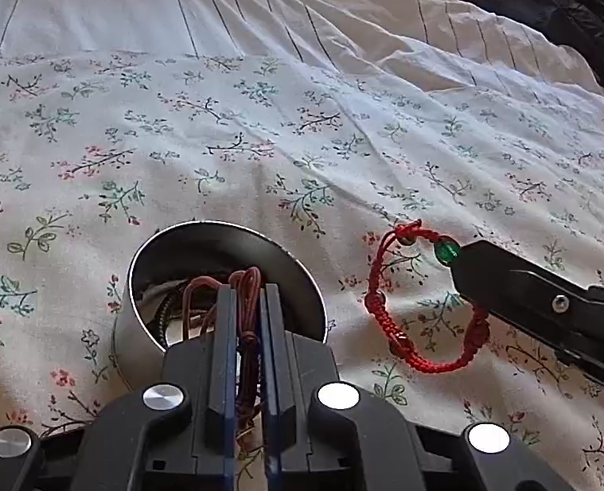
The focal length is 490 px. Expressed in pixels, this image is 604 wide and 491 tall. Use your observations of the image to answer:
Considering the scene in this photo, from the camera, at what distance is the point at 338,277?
1.038 ft

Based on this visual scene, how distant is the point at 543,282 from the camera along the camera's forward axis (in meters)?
0.13

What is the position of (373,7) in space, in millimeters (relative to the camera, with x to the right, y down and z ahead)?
(128, -386, 737)

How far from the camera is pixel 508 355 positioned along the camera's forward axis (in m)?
0.29

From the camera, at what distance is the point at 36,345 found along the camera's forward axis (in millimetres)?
205

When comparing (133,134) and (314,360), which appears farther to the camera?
(133,134)

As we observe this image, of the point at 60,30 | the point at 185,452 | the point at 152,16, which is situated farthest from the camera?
the point at 152,16

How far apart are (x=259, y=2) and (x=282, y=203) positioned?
1.576 feet

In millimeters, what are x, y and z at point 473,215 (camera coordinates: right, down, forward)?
(143, -22, 391)

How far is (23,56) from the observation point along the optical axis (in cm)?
45.0

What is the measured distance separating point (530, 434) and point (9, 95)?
48.2cm

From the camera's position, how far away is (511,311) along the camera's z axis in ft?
0.47

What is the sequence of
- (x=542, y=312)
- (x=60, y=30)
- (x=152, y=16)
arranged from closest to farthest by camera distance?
(x=542, y=312) < (x=60, y=30) < (x=152, y=16)

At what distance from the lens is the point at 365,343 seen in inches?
11.10

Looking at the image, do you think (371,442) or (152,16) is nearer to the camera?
(371,442)

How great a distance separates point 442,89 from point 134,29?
414 millimetres

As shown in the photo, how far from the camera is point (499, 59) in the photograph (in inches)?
30.03

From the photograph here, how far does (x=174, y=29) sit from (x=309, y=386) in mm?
584

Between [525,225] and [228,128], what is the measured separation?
0.883ft

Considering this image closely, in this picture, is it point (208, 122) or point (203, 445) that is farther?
point (208, 122)

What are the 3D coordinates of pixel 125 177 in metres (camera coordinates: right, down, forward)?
(-0.117, -0.044, 0.309)

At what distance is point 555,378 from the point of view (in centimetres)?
28.8

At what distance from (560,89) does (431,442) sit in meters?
0.82
